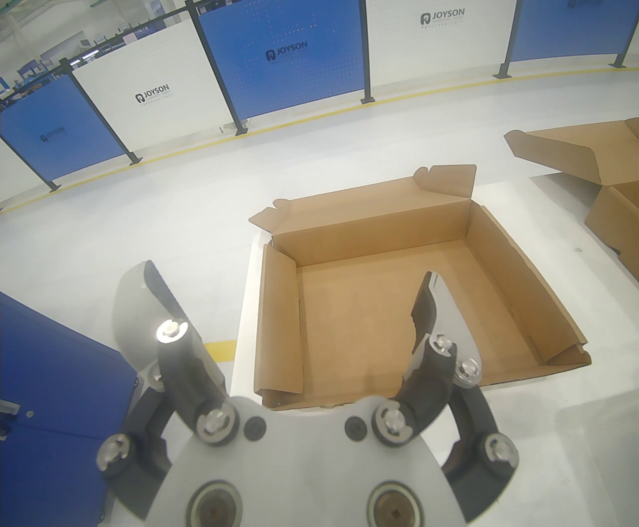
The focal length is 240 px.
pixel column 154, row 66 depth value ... 2099mm.
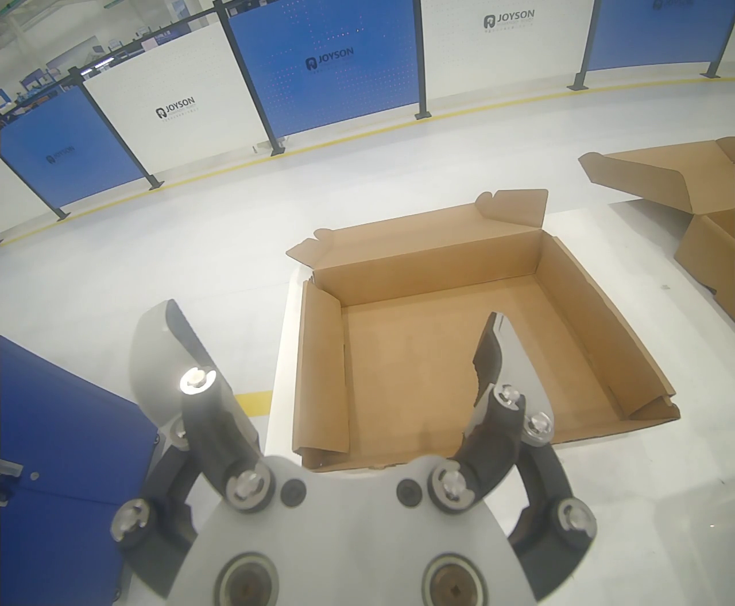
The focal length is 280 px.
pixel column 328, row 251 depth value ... 506mm.
